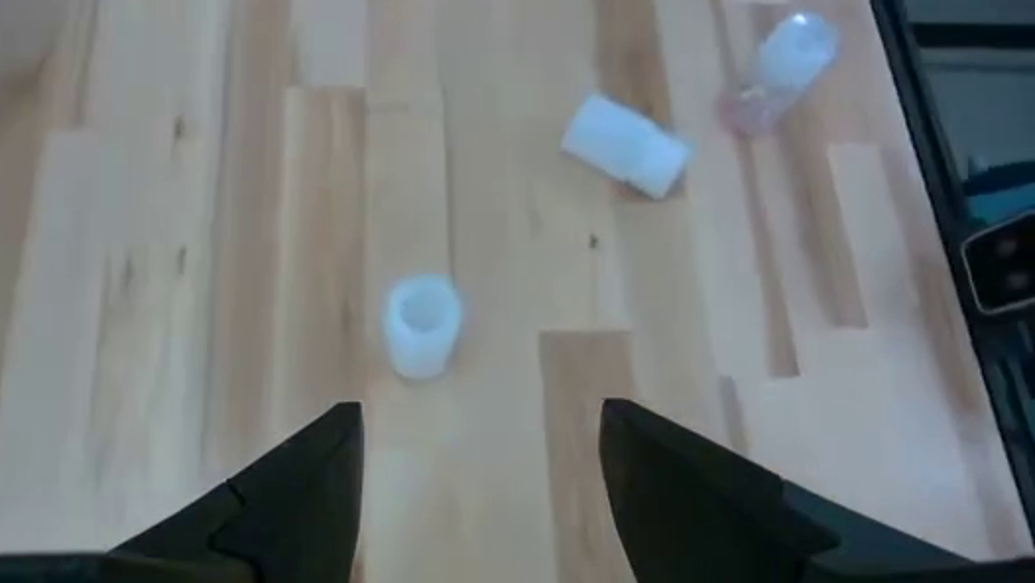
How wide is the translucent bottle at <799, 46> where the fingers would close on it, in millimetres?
31
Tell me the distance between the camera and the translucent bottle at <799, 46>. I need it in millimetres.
314
